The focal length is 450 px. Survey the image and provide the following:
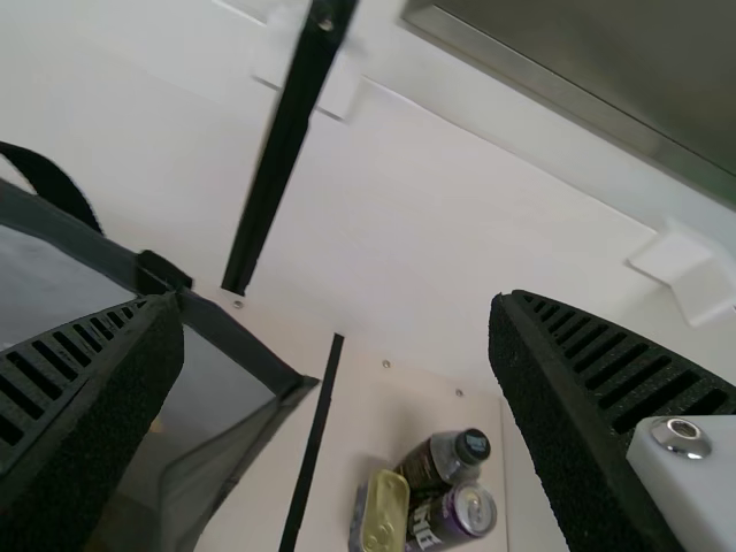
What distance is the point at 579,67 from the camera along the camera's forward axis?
573 mm

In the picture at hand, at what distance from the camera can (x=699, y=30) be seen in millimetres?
522

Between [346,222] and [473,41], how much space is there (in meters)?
0.277

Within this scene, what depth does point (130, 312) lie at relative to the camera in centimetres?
10.2

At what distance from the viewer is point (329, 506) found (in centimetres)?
57.1

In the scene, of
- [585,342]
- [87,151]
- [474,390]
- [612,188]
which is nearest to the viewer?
[585,342]

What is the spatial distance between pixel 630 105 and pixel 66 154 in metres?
0.734

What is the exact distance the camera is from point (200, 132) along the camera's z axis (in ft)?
1.695

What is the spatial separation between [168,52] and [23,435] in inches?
19.01

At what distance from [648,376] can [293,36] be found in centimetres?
42.3

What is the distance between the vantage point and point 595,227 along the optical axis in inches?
20.92

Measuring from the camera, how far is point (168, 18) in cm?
42.9

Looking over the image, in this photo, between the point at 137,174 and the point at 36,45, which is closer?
the point at 36,45

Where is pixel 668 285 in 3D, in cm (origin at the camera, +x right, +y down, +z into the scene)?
(37.9, 1.3, 56.5)

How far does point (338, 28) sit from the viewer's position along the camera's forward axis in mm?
392

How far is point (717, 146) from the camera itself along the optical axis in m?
0.600

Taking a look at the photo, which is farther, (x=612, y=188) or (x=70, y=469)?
(x=612, y=188)

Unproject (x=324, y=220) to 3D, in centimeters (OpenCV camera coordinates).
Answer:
(-5.6, -7.0, 58.1)

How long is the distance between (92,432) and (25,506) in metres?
0.015

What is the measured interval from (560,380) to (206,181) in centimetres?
55.9

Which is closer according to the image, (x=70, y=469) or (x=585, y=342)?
(x=70, y=469)

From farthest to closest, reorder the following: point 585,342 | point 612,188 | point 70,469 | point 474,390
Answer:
point 474,390, point 612,188, point 585,342, point 70,469

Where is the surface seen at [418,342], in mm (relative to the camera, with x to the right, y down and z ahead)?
(79, 108, 730)
